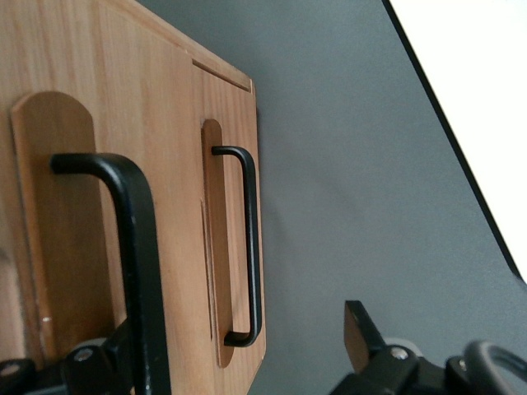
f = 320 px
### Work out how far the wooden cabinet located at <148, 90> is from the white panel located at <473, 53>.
29.9 cm

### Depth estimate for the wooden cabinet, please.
16.9 cm

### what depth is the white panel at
29.7 cm

